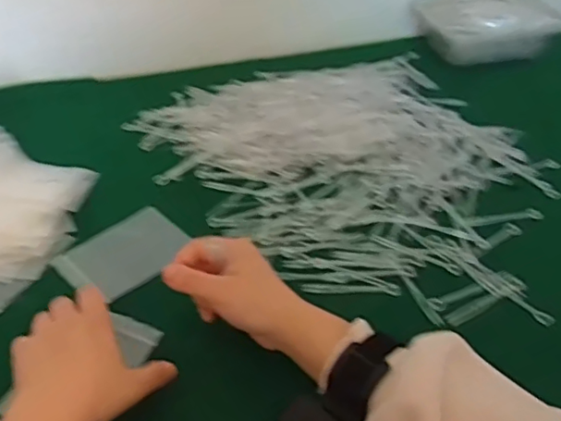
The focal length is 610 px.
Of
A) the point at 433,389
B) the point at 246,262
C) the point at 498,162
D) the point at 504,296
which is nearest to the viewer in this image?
the point at 433,389

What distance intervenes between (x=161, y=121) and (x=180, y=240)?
8.09 inches

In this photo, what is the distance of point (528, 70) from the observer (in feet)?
2.932

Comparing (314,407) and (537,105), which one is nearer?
(314,407)

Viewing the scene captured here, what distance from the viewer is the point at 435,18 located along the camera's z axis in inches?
34.23

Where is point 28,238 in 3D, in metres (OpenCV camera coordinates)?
(-0.245, 0.027, 0.567)

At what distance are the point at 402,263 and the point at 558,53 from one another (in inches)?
18.78

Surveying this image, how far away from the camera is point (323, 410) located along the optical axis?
435 mm

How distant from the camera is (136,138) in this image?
722 mm

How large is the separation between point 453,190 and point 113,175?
36.9cm

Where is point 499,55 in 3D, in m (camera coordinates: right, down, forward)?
(0.292, -0.208, 0.849)

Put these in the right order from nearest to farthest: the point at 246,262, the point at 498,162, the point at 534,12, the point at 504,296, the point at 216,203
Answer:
the point at 246,262, the point at 504,296, the point at 216,203, the point at 498,162, the point at 534,12

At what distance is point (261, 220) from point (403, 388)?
0.845 feet

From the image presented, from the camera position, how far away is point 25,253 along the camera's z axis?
1.840ft

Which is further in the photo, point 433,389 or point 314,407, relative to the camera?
point 314,407

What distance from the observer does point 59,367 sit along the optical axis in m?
0.391

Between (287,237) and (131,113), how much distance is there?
286 millimetres

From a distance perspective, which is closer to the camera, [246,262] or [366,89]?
[246,262]

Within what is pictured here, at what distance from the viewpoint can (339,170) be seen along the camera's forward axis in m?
0.682

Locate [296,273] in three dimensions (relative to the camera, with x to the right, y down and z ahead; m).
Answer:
(0.013, 0.058, 0.566)

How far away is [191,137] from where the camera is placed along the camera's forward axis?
28.09 inches

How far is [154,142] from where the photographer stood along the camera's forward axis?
0.716m

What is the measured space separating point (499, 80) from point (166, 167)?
0.549 metres
